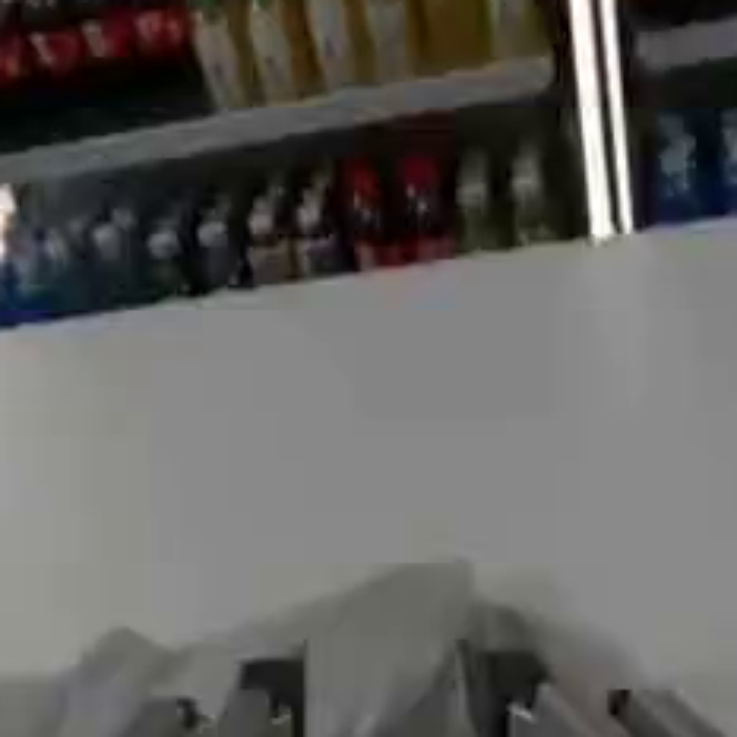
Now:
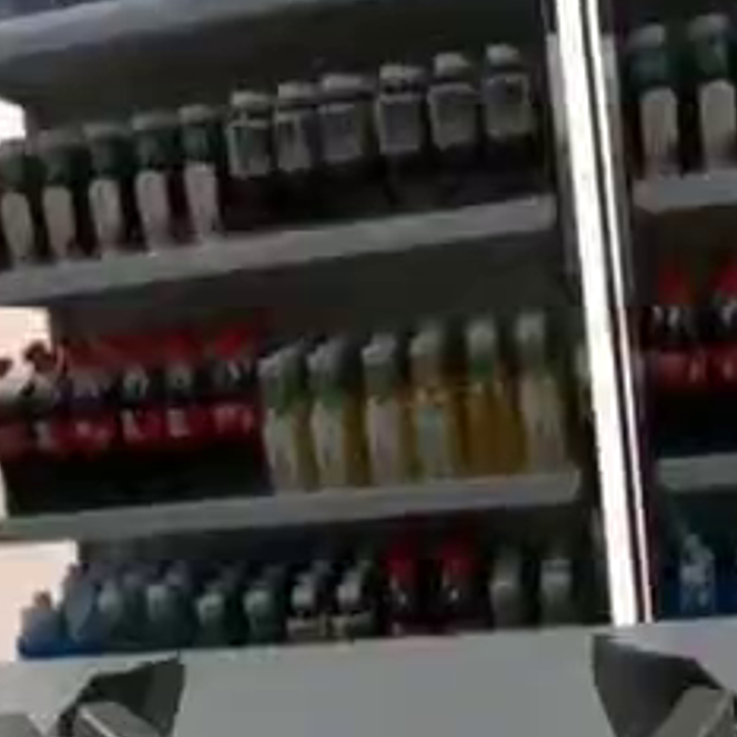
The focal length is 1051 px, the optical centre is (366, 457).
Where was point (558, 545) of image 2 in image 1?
[529, 143]
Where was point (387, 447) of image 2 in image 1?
[336, 47]
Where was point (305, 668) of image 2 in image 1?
[278, 316]
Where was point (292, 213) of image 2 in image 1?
out of view
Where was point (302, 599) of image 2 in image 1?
[260, 226]
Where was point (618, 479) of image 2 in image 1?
[593, 61]
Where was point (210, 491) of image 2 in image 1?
[145, 117]
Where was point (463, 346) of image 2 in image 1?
out of view
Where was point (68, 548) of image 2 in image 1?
[1, 196]
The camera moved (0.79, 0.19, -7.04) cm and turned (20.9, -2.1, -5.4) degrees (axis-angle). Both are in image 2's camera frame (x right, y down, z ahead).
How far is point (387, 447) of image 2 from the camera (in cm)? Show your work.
Match in image 1: (336, 47)
Lens distortion: small
With the camera's turn undone = (336, 47) rotated by (-20.9, 2.1, 5.4) degrees = (394, 450)
Parallax in x = 394 - 387 = 7 px, too small to triangulate
Estimated depth ≈ 144.3 cm
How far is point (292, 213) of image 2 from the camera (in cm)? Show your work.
Match in image 1: out of view, so can't triangulate
Estimated depth ≈ 149.4 cm
